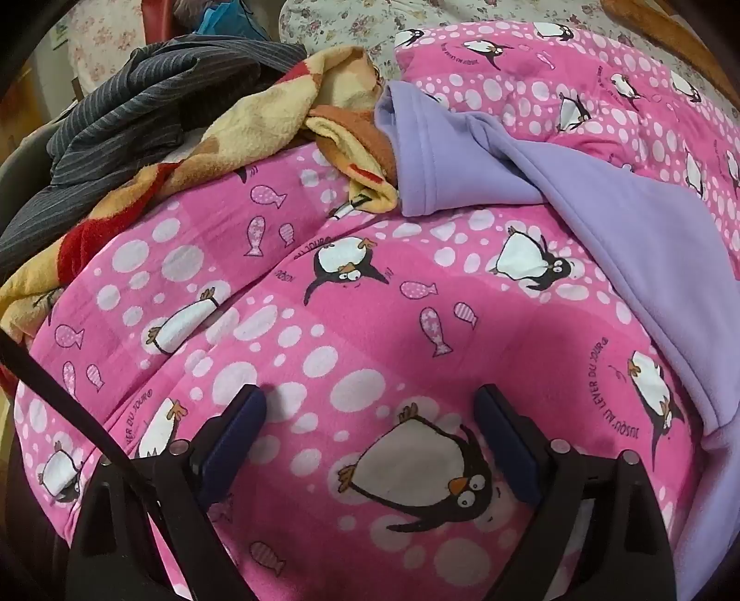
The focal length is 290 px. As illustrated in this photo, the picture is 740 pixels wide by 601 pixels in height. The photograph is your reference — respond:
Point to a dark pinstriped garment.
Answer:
(134, 96)

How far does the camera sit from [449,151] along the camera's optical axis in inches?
5.98

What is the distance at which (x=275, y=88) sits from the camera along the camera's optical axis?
154 millimetres

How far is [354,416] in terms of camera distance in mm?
102

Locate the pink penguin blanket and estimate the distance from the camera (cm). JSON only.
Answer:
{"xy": [370, 323], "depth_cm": 12.8}

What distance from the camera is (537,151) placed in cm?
16.1

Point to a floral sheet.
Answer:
(351, 23)

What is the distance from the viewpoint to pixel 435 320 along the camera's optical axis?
12.8 cm

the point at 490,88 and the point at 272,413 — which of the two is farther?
the point at 490,88

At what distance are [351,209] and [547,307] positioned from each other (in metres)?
0.135

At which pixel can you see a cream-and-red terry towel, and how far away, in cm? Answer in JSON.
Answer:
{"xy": [194, 153], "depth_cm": 12.6}

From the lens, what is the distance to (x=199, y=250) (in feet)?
0.424

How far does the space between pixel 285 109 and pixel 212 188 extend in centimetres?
7.6

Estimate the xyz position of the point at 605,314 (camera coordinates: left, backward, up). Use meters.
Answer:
(-0.119, -0.107, -0.002)

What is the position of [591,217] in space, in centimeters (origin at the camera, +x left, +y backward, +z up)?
(-14.0, -13.3, 5.9)

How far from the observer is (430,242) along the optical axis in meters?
0.163

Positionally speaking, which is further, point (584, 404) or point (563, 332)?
point (563, 332)

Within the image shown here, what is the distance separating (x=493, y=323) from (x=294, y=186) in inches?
5.38

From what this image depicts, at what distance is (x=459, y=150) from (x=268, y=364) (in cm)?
16.5

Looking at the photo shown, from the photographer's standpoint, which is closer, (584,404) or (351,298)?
(584,404)

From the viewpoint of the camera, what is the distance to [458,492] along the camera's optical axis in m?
0.077

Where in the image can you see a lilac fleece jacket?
(624,222)
